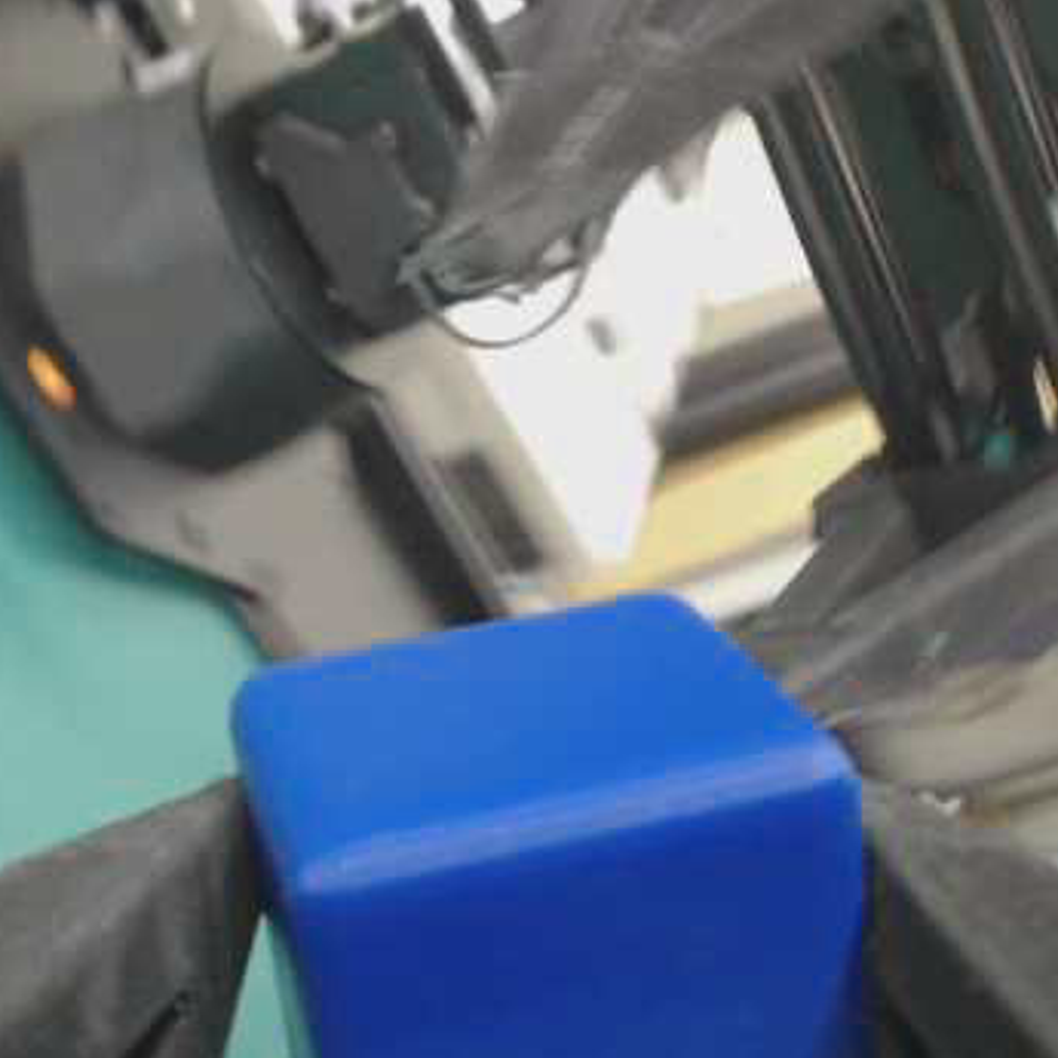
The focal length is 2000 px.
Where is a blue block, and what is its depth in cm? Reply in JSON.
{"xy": [562, 838], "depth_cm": 12.6}
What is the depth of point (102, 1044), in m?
0.12
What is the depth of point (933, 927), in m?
0.12
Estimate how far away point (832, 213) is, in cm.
30.7
